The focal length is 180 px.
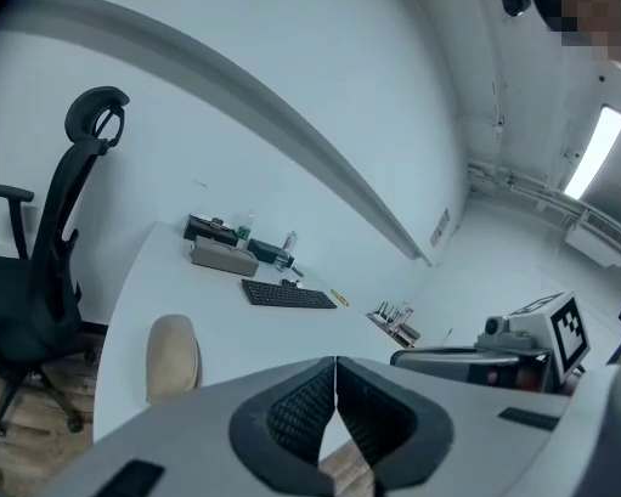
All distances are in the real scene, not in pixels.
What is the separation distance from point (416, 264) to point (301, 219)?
6.705ft

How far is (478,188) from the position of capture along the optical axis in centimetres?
213.9

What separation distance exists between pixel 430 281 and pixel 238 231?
2.872m

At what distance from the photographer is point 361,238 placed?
153.4 cm

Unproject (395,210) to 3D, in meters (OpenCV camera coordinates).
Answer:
(0.700, -0.327, 1.420)

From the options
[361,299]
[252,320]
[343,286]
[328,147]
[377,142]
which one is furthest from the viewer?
[361,299]

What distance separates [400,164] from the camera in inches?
48.62

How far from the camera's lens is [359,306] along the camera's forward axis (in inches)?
78.16

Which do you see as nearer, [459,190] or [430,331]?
[459,190]

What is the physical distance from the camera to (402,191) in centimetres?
137.4

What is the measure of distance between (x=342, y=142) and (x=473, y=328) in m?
2.921

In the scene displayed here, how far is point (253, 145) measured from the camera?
0.852 m

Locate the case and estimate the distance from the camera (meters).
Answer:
(173, 354), 0.199 meters

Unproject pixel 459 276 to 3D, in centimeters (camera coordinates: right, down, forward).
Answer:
(226.9, 38.6, 222.9)

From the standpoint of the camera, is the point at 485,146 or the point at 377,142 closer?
the point at 377,142

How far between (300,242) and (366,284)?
102.5cm

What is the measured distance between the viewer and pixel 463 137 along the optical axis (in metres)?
1.595

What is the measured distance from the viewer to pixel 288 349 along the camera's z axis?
41.8cm
